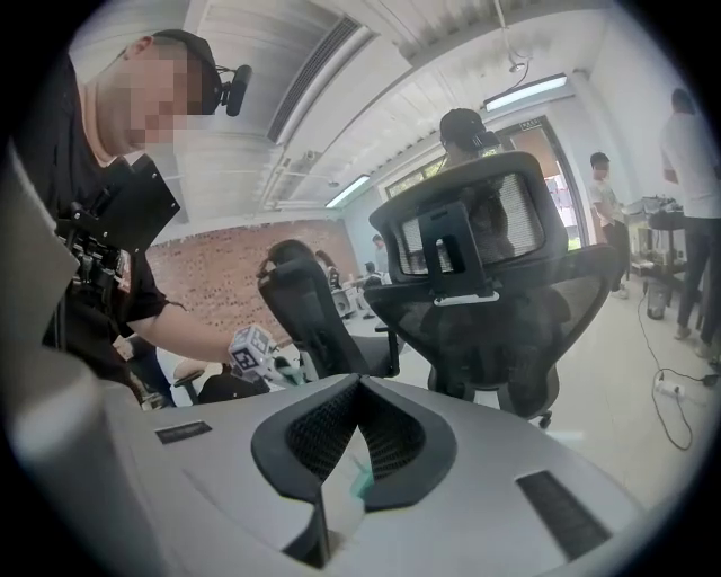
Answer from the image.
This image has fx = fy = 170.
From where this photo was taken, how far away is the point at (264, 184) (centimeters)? 309.4 cm
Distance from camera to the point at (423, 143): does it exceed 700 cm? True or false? False
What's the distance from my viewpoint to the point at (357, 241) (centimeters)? 557.0 cm
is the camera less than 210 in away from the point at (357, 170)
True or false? True
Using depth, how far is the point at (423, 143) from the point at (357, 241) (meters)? 3.397 m
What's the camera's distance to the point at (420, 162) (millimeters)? 3559 mm
